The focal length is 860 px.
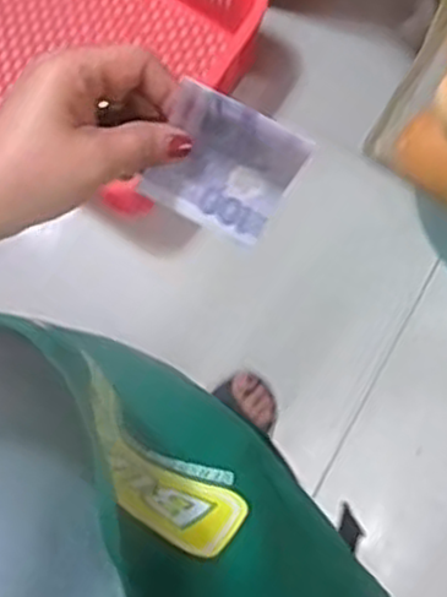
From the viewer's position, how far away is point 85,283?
127.8 centimetres

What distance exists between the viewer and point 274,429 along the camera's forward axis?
4.087 ft

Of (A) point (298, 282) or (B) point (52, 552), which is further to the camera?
(A) point (298, 282)

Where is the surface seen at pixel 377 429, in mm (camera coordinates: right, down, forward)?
(219, 184, 1261)

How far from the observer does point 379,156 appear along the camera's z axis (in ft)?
2.52

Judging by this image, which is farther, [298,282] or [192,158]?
[298,282]

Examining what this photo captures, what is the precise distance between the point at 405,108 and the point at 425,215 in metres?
0.55

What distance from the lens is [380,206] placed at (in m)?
1.28

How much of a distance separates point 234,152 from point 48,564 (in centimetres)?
21.9

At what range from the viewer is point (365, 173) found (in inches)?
50.57

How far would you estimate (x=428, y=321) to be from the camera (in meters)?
1.27

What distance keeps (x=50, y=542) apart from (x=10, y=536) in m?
0.01

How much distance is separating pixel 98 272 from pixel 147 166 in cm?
87.8

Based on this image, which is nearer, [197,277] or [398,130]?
[398,130]

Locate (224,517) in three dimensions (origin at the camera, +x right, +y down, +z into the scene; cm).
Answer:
(0.0, 7.8, 31.9)

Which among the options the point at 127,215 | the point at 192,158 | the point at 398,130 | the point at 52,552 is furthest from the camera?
the point at 127,215

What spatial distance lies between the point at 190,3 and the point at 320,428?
26.08 inches

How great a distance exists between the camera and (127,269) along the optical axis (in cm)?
128.6

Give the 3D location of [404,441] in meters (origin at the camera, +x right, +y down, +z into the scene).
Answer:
(0.257, 0.200, 1.261)

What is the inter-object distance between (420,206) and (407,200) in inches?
0.86

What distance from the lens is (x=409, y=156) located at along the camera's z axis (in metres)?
0.74

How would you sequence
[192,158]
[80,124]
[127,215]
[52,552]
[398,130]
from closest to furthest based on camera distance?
[52,552] → [80,124] → [192,158] → [398,130] → [127,215]

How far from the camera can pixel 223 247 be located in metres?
1.28
